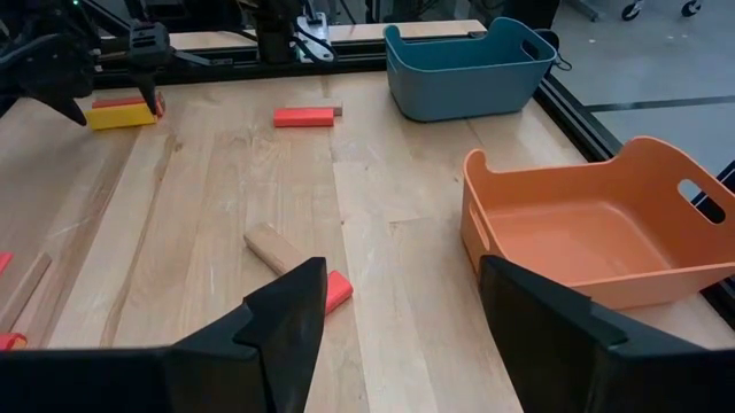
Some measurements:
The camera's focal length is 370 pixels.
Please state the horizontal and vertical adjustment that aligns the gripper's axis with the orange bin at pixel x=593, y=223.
Right by 0.210 m; down by 0.086 m

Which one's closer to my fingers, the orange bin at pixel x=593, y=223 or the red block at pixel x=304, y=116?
The orange bin

